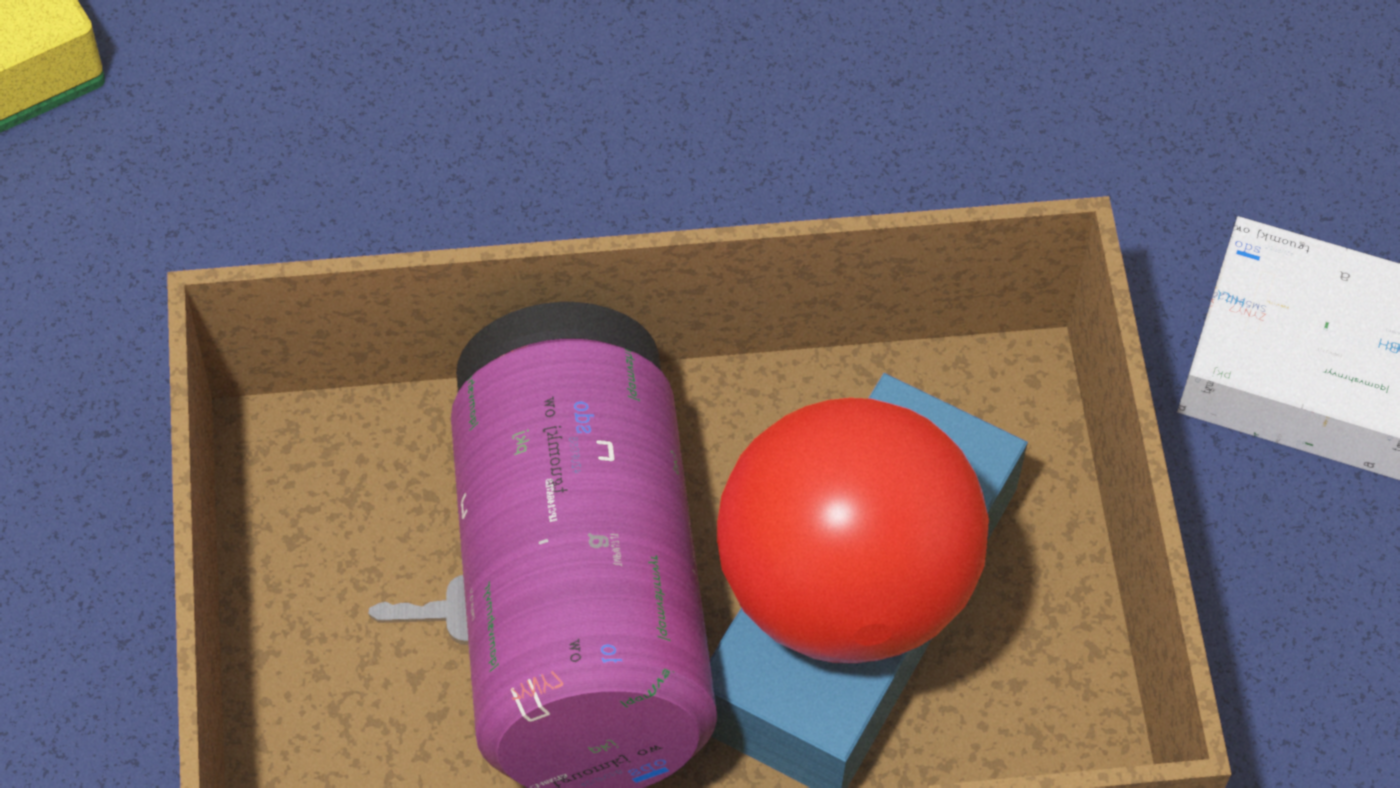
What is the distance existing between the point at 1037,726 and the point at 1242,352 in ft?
0.48

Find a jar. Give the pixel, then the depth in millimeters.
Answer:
[577,553], 882 millimeters

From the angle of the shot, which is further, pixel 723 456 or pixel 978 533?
pixel 723 456

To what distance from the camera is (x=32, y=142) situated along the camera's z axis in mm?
1053

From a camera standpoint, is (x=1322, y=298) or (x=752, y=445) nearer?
(x=752, y=445)

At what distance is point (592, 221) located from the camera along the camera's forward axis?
1042 millimetres

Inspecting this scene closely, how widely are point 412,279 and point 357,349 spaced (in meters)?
0.04

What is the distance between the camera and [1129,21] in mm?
1090

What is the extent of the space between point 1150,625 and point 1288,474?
3.91 inches

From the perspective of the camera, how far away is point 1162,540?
0.90m

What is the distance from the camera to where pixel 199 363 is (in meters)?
0.97

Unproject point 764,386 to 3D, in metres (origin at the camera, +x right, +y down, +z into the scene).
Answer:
(0.022, -0.003, 1.007)

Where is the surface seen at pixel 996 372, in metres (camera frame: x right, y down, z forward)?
(0.100, -0.007, 1.012)

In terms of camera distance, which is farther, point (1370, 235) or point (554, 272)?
point (1370, 235)

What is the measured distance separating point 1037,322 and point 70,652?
33.8 centimetres

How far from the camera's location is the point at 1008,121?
1066 mm

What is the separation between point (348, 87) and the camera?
1.07m

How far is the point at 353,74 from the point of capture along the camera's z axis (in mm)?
1070
